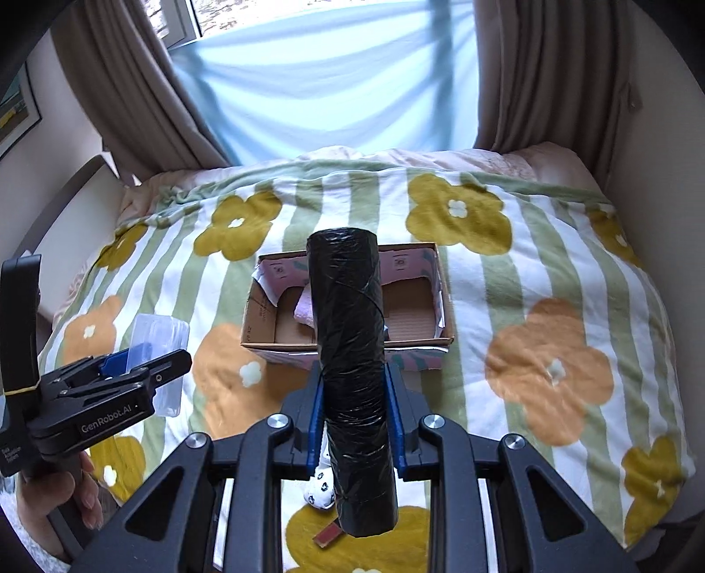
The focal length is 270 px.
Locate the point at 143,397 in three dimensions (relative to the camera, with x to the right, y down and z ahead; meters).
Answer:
(-0.113, 0.052, 0.106)

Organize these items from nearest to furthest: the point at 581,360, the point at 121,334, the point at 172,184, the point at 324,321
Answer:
the point at 324,321, the point at 581,360, the point at 121,334, the point at 172,184

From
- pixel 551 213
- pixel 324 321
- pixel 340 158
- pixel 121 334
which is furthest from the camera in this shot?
pixel 340 158

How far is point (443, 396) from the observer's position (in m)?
0.399

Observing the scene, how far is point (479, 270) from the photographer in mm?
462

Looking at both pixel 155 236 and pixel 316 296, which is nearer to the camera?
pixel 316 296

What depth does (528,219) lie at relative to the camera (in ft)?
1.630

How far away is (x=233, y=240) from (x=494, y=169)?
0.724m

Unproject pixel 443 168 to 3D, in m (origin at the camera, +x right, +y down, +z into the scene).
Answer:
(0.247, -0.364, 0.644)

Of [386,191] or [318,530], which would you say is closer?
[318,530]

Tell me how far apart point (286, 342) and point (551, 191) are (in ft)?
2.578

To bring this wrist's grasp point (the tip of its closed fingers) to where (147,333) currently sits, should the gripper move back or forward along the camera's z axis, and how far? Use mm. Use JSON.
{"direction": "forward", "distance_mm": 51}

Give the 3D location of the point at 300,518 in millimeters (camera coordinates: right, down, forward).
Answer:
(-77, 316, 295)

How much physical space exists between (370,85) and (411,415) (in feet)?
3.405

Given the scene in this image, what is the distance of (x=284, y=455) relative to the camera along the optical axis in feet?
0.211

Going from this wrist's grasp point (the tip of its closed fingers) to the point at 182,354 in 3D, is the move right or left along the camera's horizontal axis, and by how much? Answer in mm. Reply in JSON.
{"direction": "left", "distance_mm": 125}

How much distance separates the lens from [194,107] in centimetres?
65.5

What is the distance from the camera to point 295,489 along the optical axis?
33.1 centimetres

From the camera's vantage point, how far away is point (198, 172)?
843 millimetres

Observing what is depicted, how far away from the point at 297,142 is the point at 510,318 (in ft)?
3.188

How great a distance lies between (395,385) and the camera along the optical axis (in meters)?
0.096

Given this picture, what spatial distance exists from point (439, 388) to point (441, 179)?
0.499 m

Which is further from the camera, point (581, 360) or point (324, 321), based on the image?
point (581, 360)

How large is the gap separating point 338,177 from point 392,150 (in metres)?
0.208

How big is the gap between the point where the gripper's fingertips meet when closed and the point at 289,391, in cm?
34.6

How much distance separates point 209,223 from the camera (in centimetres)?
69.0

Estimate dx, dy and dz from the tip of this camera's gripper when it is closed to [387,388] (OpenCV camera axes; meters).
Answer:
(0.012, -0.003, -0.028)
